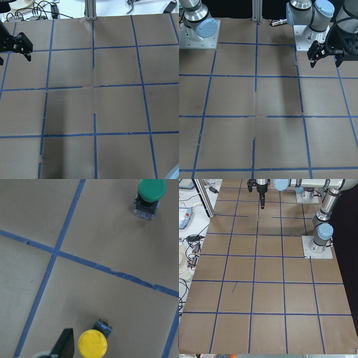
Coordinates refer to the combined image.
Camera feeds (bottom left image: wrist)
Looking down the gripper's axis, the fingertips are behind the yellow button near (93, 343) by 6 centimeters.
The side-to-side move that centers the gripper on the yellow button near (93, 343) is 4 centimeters left.
